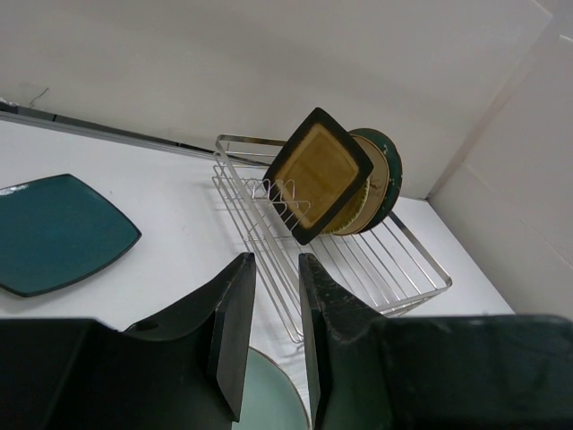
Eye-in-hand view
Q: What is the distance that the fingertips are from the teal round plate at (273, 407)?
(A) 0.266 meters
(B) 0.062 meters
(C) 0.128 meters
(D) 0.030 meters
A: A
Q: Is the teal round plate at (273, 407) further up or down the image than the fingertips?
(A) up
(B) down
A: B
